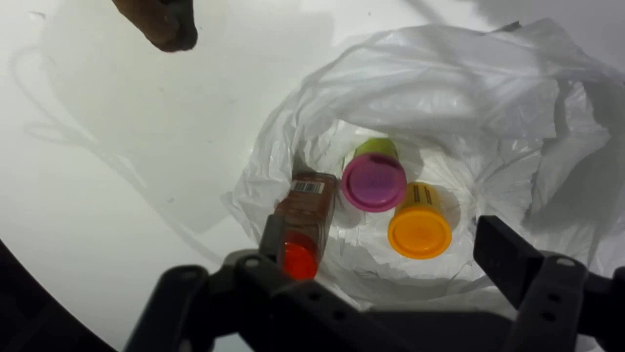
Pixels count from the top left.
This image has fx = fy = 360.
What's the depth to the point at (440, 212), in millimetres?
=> Approx. 286 mm
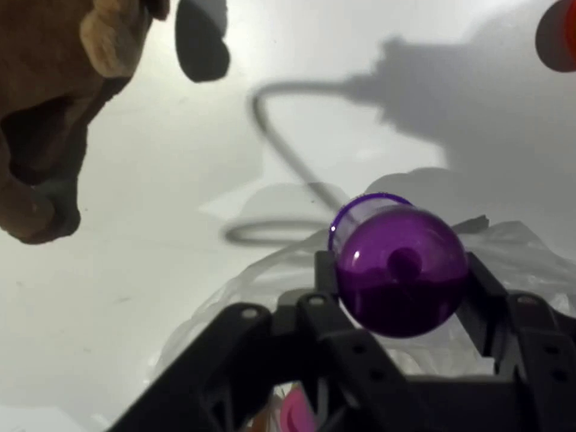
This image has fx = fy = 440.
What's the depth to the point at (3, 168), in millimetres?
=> Approx. 219 mm
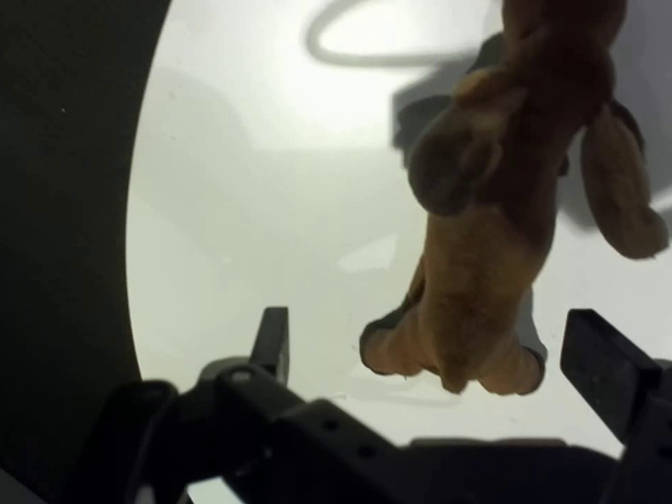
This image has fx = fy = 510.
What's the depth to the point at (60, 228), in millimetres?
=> Approx. 1349 mm
